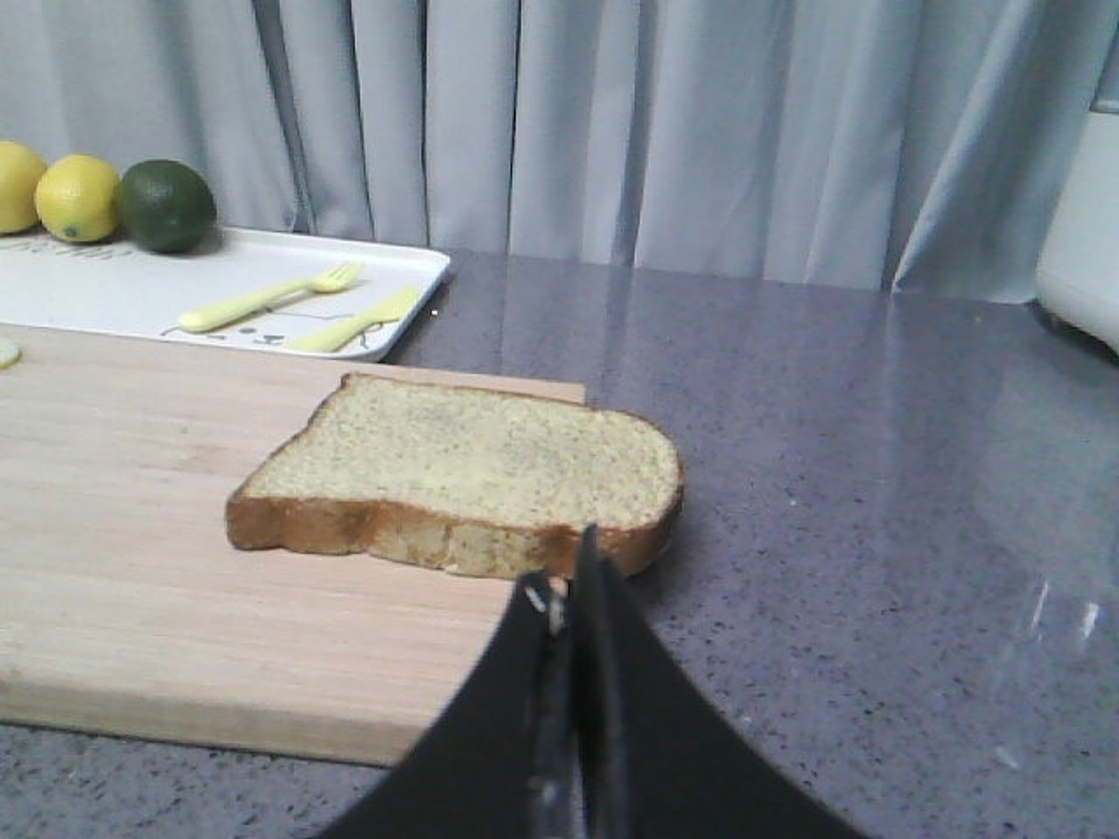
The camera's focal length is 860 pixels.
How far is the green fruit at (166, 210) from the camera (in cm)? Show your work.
Actual size ≈ 6.7 cm
Endpoints: (166, 161), (166, 252)
Size in pixels = 252 - 161 = 91 px
Distance from the camera = focal length · actual size / size in pixels = 860 · 6.7 / 91 = 63.3 cm
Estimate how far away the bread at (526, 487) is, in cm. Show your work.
Actual size ≈ 14.0 cm
Endpoints: (267, 457), (679, 506)
Size in pixels = √((679 - 267)² + (506 - 457)²) = 415 px
Distance from the camera = focal length · actual size / size in pixels = 860 · 14.0 / 415 = 29.0 cm
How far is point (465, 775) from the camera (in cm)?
6.9
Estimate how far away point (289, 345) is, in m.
0.47
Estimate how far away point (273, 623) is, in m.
0.24
